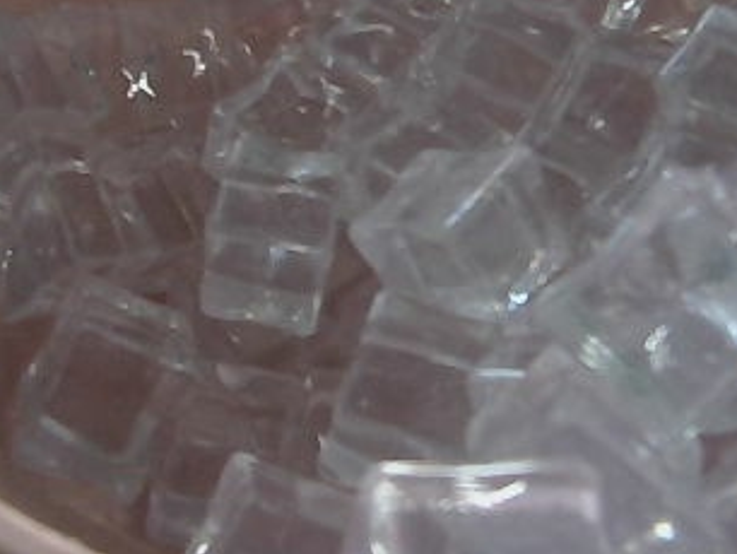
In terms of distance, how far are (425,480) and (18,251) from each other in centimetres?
8.2

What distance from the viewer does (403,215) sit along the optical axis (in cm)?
16.5

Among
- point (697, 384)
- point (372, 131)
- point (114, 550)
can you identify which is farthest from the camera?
point (372, 131)

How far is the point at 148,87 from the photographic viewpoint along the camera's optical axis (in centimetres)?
19.4

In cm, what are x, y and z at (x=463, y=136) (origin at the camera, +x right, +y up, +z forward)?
(1.6, 2.4, 19.1)

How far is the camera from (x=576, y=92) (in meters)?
0.191

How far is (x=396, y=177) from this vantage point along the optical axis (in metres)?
0.178

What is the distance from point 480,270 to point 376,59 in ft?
0.178

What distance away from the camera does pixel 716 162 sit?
7.03 inches

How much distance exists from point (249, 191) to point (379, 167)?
0.022 meters

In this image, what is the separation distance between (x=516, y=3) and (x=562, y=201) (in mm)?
45

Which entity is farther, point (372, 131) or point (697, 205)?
point (372, 131)

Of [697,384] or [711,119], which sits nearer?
[697,384]

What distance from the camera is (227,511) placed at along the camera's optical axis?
150mm

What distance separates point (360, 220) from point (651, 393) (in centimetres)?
5.3

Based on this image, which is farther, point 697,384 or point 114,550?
point 114,550

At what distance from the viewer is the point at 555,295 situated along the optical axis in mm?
151

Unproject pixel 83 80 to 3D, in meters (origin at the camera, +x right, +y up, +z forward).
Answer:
(-0.048, 0.033, 0.186)

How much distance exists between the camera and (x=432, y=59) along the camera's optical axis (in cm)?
19.3

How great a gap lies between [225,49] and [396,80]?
0.032 meters

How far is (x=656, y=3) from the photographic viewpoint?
0.209 metres

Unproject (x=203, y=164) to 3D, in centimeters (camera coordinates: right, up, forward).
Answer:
(-2.8, 1.9, 18.7)

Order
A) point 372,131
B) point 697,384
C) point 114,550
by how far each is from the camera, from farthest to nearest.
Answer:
point 372,131
point 114,550
point 697,384
